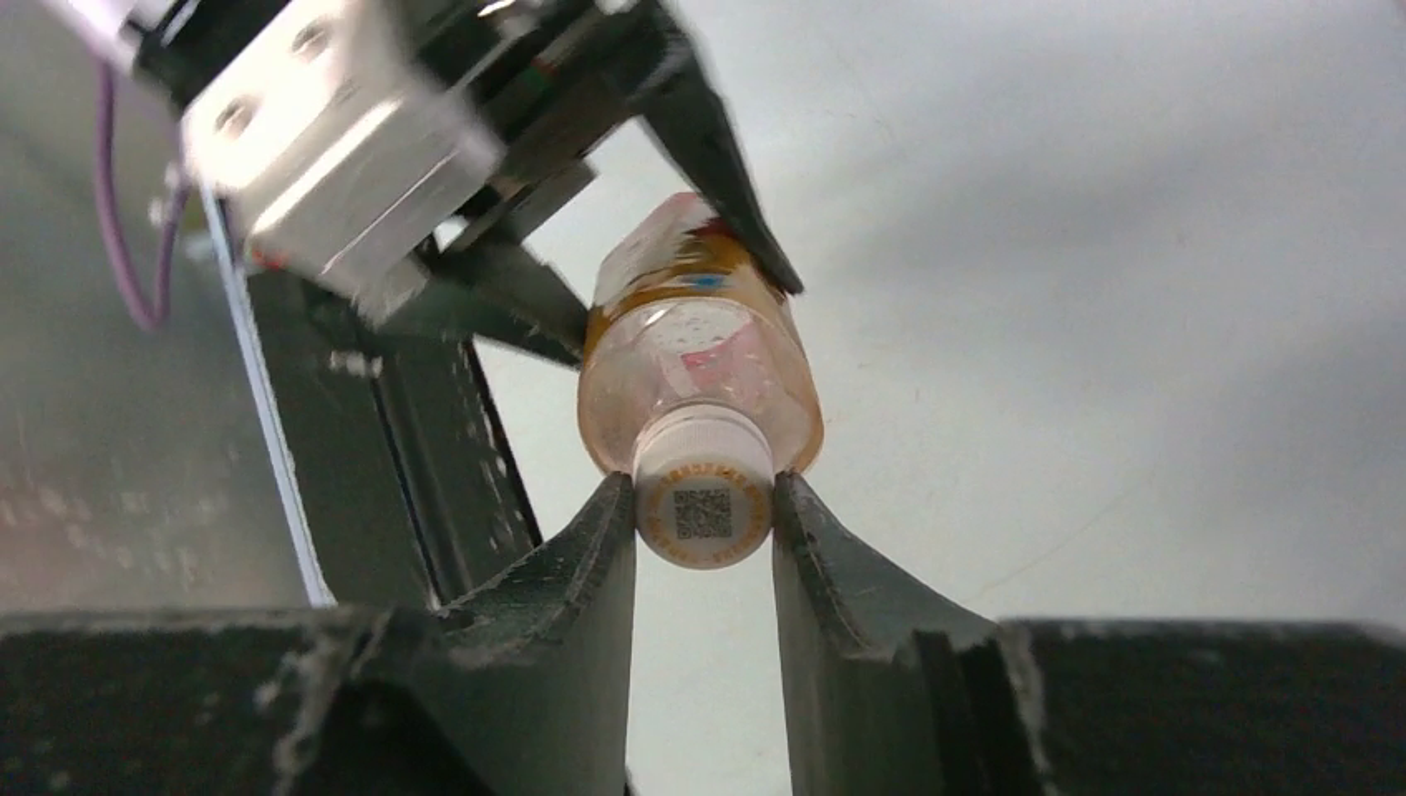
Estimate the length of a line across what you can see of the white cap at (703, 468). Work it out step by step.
True size ~ 3.3 cm
Edges: (703, 405), (703, 567)
Size in pixels = 567 - 405 = 162 px
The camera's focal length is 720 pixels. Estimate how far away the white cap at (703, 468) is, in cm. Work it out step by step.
Depth = focal length * true size / size in pixels = 720 * 3.3 / 162 = 14.7 cm
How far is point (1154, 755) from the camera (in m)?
0.030
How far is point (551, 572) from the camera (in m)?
0.092
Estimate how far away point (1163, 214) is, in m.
0.472
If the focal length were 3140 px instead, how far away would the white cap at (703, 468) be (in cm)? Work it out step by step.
Depth = focal length * true size / size in pixels = 3140 * 3.3 / 162 = 64.0 cm
